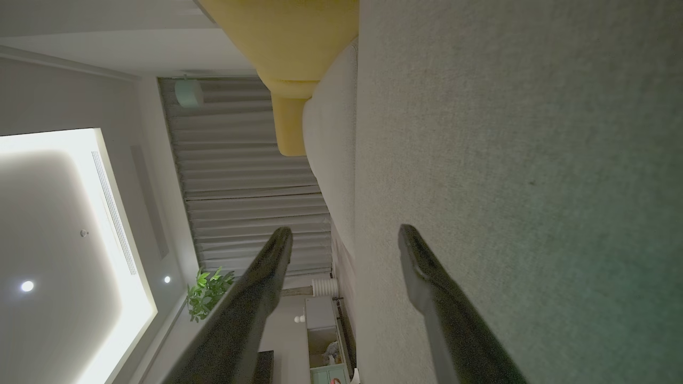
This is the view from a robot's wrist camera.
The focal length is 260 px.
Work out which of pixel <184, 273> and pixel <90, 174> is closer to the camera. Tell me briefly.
Pixel <90, 174> is closest.
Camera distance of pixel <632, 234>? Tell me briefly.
Roughly 0.07 m from the viewpoint.
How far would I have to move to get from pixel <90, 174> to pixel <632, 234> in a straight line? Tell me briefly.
About 3.42 m, straight-line.
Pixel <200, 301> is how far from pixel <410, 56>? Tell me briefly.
roughly 3.68 m
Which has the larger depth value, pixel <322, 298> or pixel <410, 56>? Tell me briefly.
Pixel <322, 298>, by depth.
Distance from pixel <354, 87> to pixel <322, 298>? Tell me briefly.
Best guess: 2.98 m.
